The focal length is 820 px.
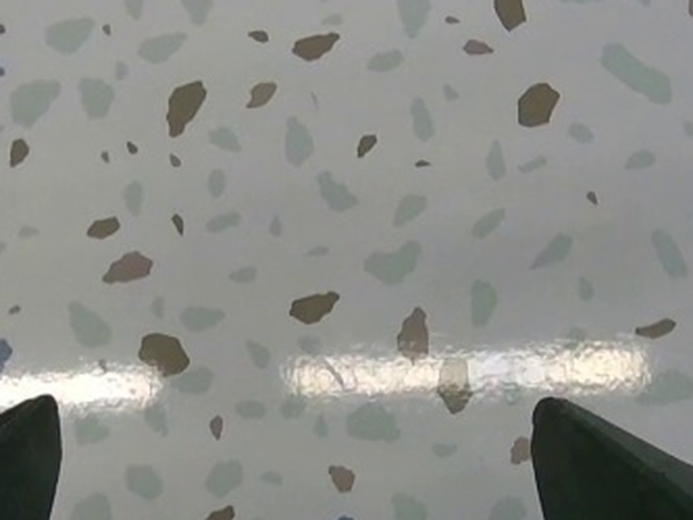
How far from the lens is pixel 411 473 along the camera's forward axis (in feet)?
0.979

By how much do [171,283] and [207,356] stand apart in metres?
0.033

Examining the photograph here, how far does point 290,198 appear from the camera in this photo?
0.326m

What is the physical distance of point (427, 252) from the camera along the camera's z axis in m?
0.316

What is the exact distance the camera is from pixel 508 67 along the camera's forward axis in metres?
0.328

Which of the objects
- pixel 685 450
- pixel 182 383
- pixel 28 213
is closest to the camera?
pixel 685 450

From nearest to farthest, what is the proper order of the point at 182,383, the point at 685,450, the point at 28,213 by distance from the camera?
1. the point at 685,450
2. the point at 182,383
3. the point at 28,213

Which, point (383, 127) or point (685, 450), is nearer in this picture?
point (685, 450)

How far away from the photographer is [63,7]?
354 mm

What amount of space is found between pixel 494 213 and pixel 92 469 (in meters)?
0.184

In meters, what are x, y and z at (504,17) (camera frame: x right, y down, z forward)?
(0.062, -0.095, 0.333)

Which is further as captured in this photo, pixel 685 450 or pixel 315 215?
pixel 315 215

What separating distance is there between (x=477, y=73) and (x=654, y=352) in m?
0.125

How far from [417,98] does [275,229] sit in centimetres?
7.6

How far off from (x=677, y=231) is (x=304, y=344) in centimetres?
14.4

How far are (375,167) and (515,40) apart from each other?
0.074 meters

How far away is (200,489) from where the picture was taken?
30.4 cm

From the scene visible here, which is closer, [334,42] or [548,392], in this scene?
[548,392]

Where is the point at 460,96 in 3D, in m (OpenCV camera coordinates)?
(0.044, -0.063, 0.328)

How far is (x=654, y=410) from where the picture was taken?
296mm

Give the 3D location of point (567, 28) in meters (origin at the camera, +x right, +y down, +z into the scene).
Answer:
(0.085, -0.090, 0.330)

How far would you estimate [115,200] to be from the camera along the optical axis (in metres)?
0.332

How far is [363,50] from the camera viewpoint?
336 mm
